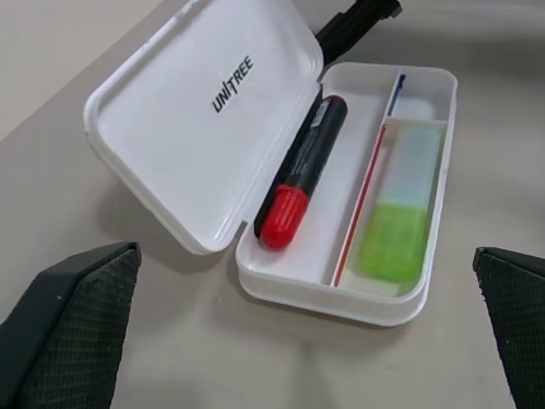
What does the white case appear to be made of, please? Smooth, hard plastic
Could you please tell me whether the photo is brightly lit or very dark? The photo is brightly lit, with soft shadows on the surface.
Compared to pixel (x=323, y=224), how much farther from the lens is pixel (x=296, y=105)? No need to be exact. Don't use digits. fifty millimetres
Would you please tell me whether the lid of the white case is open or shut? The lid is open.
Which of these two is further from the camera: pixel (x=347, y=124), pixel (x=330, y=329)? pixel (x=347, y=124)
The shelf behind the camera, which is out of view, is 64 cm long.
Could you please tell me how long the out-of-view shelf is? 64 cm
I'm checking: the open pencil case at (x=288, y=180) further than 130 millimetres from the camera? yes
